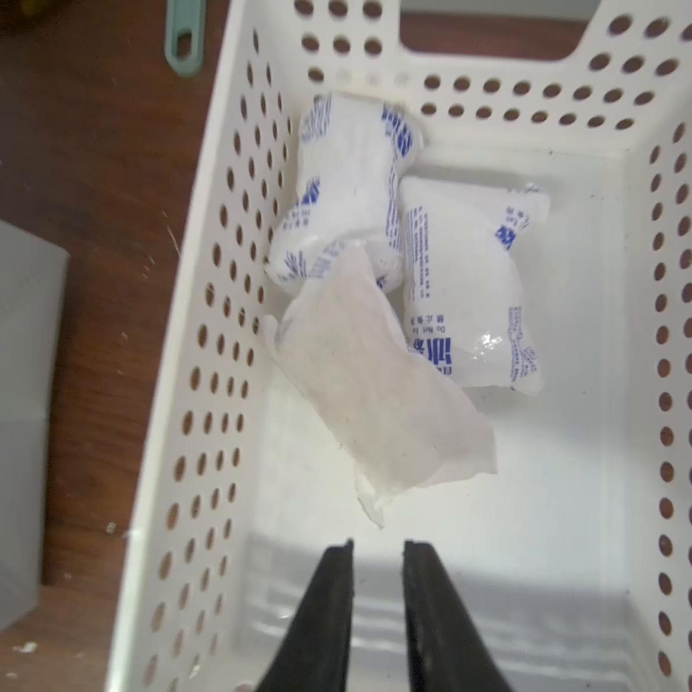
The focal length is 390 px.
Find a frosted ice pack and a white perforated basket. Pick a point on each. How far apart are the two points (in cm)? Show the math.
Frosted ice pack: at (465, 325), depth ≈ 18.2 cm
White perforated basket: at (642, 556), depth ≈ 18.4 cm
Offset across the image ≈ 13.2 cm
Depth offset = 18.4 - 18.2 = 0.2 cm
Total distance = √(offset across the image² + depth offset²) = √(13.2² + 0.2²) = 13.2 cm
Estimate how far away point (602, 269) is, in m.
0.215
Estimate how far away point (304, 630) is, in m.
0.066
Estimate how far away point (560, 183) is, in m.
0.228
